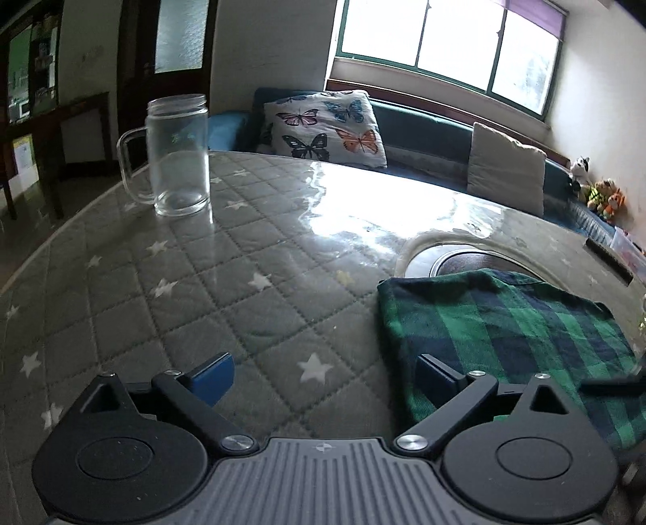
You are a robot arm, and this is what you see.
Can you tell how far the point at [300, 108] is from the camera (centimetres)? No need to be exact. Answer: 140 cm
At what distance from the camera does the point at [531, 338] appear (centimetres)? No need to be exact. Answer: 23 cm
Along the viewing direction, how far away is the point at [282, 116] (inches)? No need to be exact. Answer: 55 in
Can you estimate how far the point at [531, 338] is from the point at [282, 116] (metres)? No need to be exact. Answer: 1.54 m
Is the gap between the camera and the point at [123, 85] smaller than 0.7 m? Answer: no
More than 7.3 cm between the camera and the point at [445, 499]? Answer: no
